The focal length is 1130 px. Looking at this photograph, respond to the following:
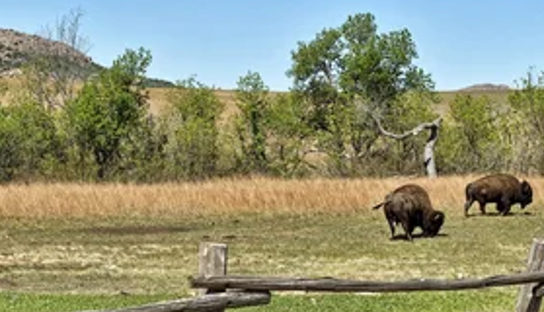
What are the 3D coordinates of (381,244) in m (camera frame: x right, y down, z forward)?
(2.53, 2.05, 26.09)

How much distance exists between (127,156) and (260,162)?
656cm

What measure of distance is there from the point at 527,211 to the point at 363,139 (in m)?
20.5

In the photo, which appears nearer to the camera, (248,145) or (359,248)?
(359,248)

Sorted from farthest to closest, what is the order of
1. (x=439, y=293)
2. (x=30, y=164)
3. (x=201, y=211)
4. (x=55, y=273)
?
(x=30, y=164), (x=201, y=211), (x=55, y=273), (x=439, y=293)

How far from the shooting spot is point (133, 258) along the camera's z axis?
2380 centimetres

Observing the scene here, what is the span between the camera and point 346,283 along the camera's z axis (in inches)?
435

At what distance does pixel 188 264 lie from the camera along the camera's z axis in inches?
893

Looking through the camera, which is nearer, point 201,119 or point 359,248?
point 359,248

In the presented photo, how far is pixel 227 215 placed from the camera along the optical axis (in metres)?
34.8

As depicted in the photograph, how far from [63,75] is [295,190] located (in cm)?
2238

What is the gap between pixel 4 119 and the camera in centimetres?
4805

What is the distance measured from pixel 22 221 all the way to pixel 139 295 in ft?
50.7

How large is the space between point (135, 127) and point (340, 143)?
33.3 ft

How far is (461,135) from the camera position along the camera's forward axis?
54780 mm

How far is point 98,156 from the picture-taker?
5003 centimetres

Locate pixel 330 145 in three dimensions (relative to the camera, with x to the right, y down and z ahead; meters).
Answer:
(2.83, -0.52, 54.65)

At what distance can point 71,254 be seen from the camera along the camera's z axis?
80.8 ft

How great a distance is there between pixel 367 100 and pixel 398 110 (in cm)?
158

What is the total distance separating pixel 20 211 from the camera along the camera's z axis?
110 ft

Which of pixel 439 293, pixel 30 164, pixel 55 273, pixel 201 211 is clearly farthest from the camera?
pixel 30 164

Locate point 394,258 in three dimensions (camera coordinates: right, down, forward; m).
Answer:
(2.53, 2.11, 23.21)
